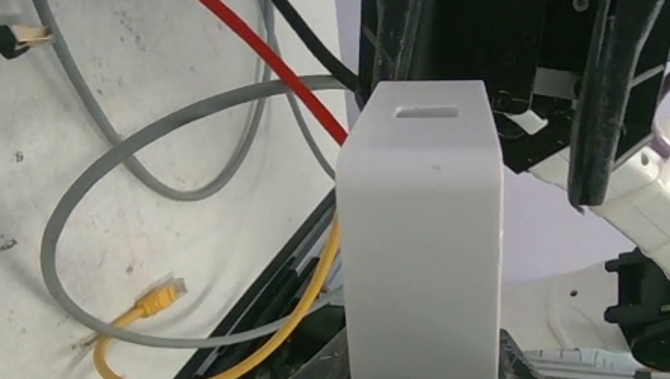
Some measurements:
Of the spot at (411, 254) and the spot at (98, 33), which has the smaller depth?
The spot at (411, 254).
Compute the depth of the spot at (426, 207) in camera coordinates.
8.7 centimetres.
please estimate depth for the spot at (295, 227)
69.1 centimetres.
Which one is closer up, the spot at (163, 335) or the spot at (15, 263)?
The spot at (15, 263).
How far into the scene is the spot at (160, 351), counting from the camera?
48.1 centimetres.
